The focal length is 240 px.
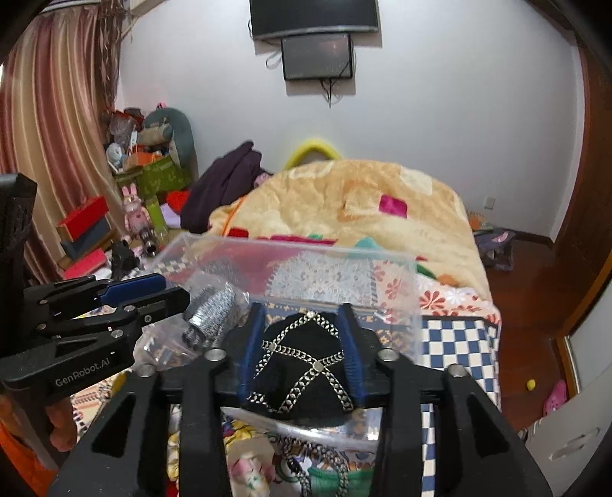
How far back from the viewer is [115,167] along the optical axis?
1.26 meters

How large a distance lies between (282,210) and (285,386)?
589 mm

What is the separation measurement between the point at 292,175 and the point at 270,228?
0.24 meters

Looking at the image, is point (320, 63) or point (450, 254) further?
point (320, 63)

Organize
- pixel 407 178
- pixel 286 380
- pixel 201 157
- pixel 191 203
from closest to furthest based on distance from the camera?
pixel 286 380 → pixel 407 178 → pixel 191 203 → pixel 201 157

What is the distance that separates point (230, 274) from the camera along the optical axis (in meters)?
0.27

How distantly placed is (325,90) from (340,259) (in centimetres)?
133.2

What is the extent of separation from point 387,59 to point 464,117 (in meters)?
0.57

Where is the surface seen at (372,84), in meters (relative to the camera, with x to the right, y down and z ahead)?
(0.419, -0.965, 1.051)

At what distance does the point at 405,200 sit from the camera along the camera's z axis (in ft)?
2.06

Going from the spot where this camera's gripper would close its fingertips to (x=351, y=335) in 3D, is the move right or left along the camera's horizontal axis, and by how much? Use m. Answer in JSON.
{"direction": "right", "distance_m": 0.021}

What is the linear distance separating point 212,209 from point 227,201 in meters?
0.06

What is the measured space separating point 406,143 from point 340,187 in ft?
2.92

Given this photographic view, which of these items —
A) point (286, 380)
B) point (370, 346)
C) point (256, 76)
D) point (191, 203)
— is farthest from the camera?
point (256, 76)

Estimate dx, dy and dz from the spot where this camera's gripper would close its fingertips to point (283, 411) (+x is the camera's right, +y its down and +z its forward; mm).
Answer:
(-11, 67, 2)

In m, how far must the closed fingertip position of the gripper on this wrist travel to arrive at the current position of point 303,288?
0.12

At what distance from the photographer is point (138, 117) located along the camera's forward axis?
4.279 feet

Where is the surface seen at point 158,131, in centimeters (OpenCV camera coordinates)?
(-99.4, -86.9, 130.0)

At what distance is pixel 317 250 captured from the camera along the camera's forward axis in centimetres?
22.1

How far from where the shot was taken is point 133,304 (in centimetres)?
11.4

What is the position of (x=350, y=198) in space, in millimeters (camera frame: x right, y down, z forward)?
(147, -157, 651)

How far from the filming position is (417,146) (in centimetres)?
120.5

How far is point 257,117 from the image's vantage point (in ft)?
4.35

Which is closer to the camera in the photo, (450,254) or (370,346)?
(370,346)

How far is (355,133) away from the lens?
1.27m

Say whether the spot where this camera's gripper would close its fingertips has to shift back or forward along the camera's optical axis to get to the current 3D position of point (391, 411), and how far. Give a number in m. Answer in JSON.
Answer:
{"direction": "back", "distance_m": 0.078}

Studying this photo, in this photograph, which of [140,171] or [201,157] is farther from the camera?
[201,157]
